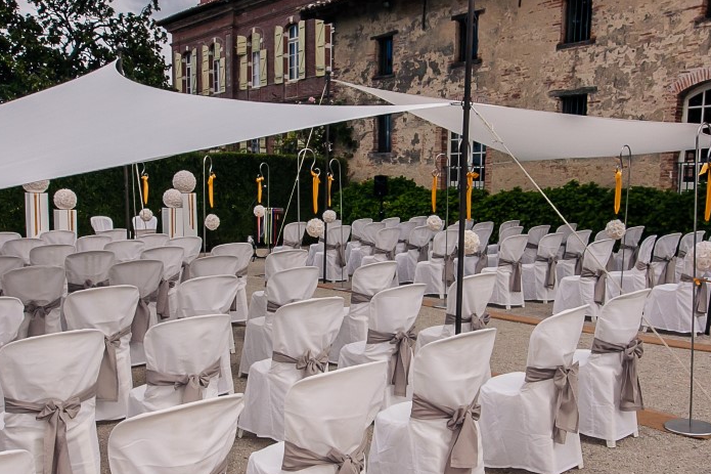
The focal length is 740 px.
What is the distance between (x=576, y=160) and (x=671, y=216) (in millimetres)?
2065

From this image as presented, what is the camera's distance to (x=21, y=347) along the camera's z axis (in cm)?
288

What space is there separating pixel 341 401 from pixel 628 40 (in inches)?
466

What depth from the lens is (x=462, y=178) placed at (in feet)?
13.3

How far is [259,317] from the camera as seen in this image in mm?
5192

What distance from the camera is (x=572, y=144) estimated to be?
8.22 m

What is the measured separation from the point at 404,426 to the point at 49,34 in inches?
891

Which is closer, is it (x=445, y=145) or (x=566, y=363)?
(x=566, y=363)

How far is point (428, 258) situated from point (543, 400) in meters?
5.67

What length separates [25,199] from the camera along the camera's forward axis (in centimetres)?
1269

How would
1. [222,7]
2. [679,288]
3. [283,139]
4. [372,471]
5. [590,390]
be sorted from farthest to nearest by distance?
[222,7] → [283,139] → [679,288] → [590,390] → [372,471]

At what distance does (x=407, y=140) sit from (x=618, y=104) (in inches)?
195

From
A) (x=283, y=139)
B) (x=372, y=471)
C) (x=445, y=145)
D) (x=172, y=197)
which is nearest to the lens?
(x=372, y=471)

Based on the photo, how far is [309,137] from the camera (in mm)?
17309

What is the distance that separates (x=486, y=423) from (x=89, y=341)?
197 centimetres

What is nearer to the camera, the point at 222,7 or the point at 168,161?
the point at 168,161

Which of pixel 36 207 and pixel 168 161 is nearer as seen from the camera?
pixel 36 207

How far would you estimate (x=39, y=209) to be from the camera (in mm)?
11469

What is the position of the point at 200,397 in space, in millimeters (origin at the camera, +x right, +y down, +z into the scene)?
(-764, 795, 3561)

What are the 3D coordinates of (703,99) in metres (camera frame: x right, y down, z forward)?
(5.58, -2.16, 12.09)

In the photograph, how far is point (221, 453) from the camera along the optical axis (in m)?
2.21

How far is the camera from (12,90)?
20661mm

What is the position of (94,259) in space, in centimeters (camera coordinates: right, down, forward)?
(-188, 17, 529)
